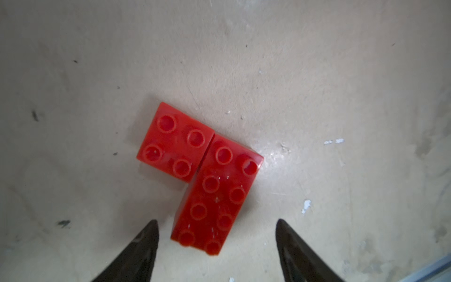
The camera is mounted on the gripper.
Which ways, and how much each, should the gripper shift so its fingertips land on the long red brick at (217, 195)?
0.1 inches to the right, 0.8 inches up, 0.2 inches forward.
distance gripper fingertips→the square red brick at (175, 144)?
2.1 inches.
